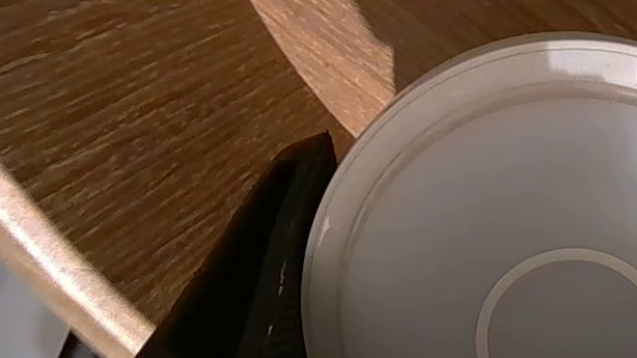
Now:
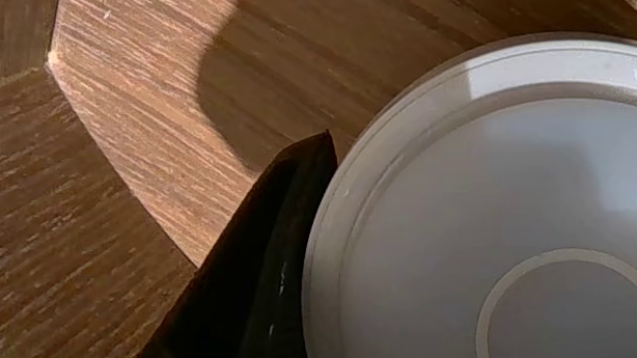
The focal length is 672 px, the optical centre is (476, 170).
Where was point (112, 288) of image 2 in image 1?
[230, 60]
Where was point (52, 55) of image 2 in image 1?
out of view
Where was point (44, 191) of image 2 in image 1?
out of view
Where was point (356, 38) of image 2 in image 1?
out of view
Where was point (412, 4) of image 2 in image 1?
out of view
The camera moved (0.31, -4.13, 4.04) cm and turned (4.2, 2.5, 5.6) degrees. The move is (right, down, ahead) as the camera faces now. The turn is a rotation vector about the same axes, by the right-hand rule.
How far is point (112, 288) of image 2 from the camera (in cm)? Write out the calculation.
Same point in image 1: (230, 60)
Lens distortion: small
Corrected for the turn = (230, 60) rotated by (-4.2, -2.5, -5.6) degrees = (191, 135)
Parallax in y = 135 - 288 = -153 px
Pixels from centre = 135 - 170 = -35 px
Depth = (focal length * move down - pixels from centre * move ahead) / parallax = (672 * (-4.13) - (-35) * 4.04) / (-153) = (-2775.36 - (-141.4)) / (-153) = -2633.96 / (-153) = 17.2 cm
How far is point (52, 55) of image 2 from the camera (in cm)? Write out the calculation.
Same point in image 1: out of view, so can't triangulate
Depth ~ 17.1 cm
